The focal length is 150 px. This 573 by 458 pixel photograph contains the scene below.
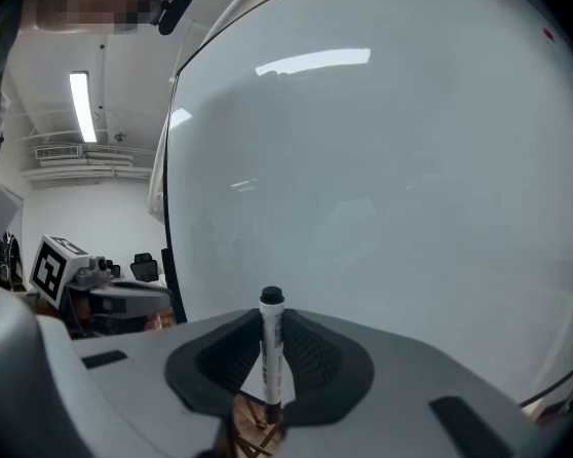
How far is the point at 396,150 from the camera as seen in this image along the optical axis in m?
0.118

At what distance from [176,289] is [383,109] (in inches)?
17.80

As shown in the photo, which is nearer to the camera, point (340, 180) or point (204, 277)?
point (340, 180)

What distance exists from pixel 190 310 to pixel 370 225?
0.354 metres

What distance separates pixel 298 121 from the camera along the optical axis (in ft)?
0.519

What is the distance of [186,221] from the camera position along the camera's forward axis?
0.253 meters

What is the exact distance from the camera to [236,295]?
204 mm

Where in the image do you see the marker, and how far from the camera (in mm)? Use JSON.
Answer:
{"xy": [272, 352], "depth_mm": 96}

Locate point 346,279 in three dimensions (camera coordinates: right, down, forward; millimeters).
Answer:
(59, 49, 143)

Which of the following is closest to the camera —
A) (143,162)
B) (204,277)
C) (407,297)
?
(407,297)

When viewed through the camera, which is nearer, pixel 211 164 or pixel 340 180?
pixel 340 180

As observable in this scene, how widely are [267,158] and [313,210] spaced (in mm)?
85

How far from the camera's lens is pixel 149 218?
2.451 meters

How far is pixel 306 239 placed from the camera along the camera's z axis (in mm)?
160

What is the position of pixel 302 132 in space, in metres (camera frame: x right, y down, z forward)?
(0.019, -0.106, 0.157)

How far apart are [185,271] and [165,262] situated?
2.91 inches

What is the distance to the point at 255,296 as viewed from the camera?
7.50 inches

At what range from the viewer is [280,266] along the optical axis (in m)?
0.174
